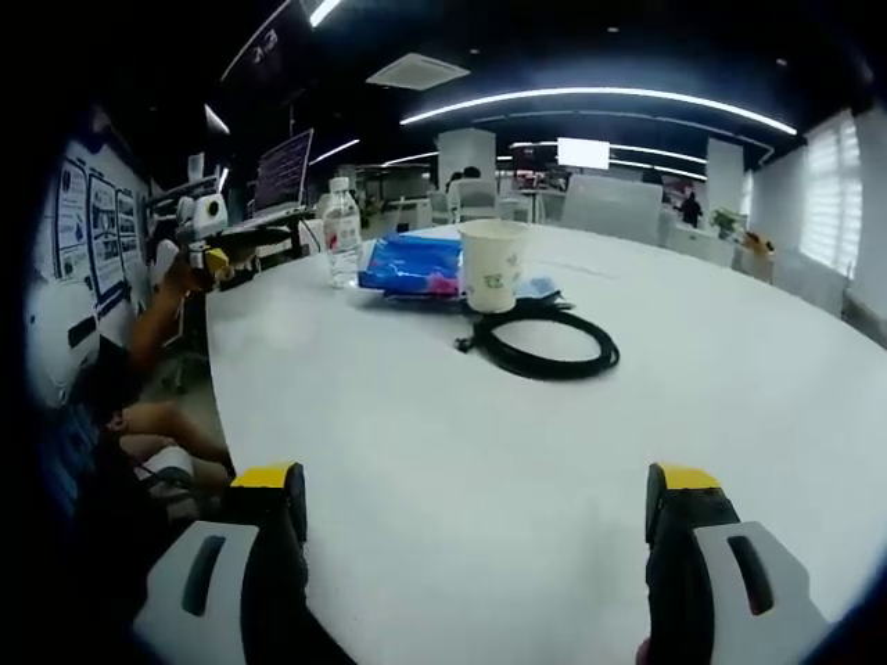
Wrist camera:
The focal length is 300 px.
The white paper cup at x=494, y=243 — depth in inches? No need to be exact. Say it as you would aloud. Answer: ten inches
Let's figure out how wide the white paper cup at x=494, y=243 is. Report lengths in inches. No need to be exact. Say it as you would aloud. Answer: two inches
Could you estimate how far the blue packet at x=408, y=263 is from the camera in inches? No need to be exact. Say it as you would aloud. Answer: fourteen inches
